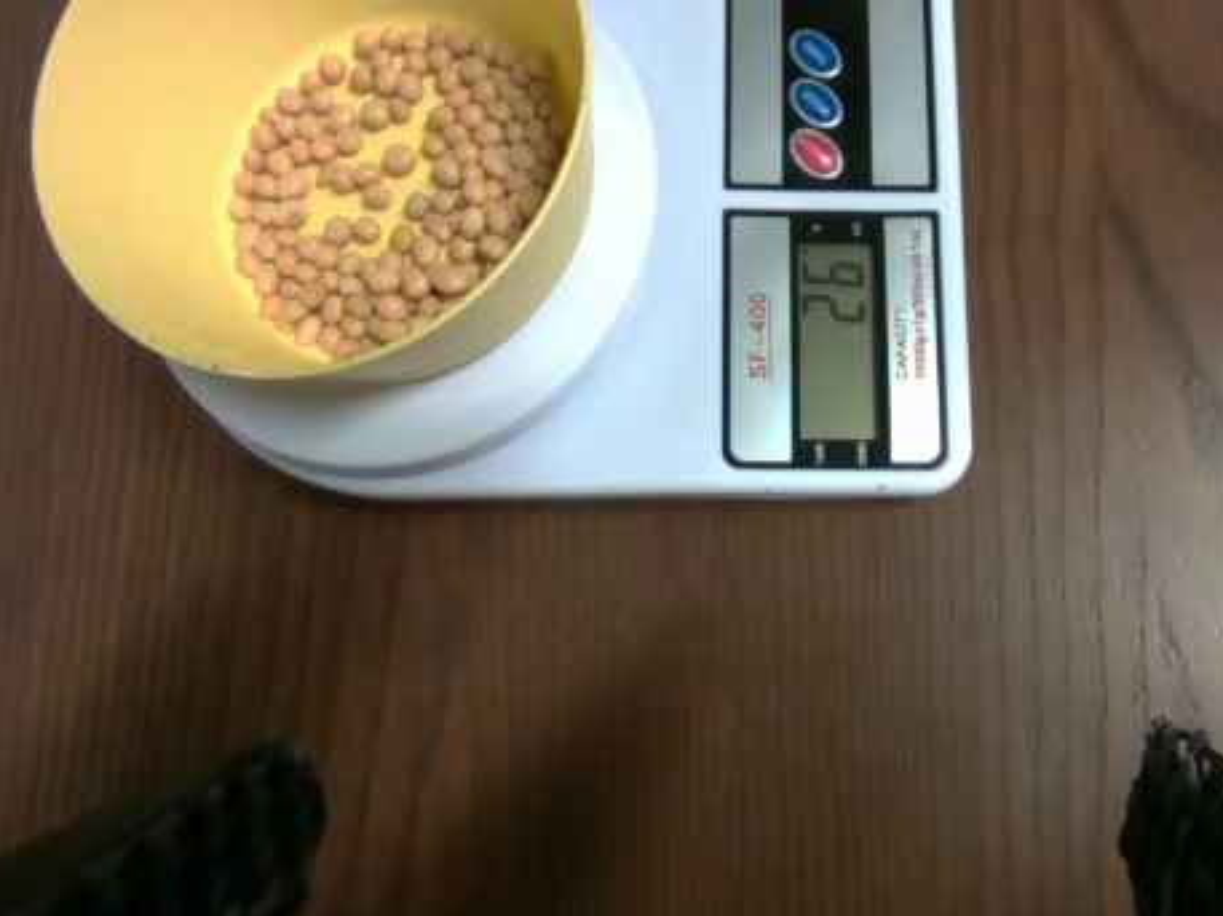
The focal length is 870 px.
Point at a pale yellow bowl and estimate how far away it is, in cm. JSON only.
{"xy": [167, 68], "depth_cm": 19.9}
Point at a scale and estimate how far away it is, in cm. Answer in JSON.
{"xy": [731, 365], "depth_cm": 21.8}
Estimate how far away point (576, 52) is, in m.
0.183
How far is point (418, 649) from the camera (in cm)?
23.5
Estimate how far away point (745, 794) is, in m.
0.218
